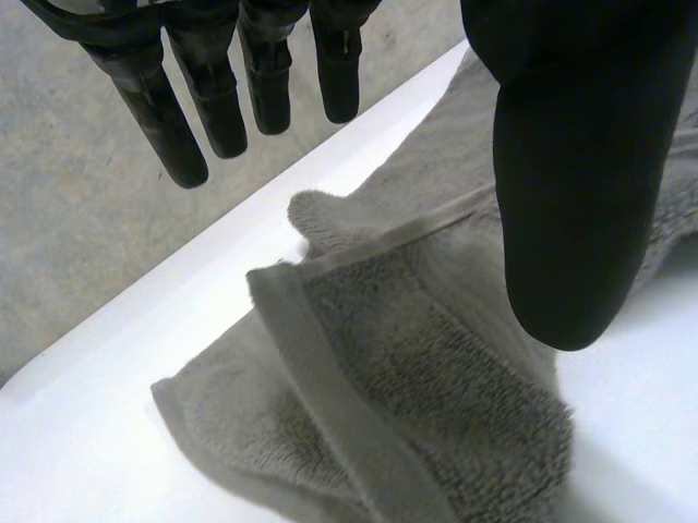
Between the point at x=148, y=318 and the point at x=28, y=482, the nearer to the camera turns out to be the point at x=28, y=482.
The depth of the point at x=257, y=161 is 25.9 inches.
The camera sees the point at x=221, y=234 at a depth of 23.0 inches.
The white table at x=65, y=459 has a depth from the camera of 13.3 inches.
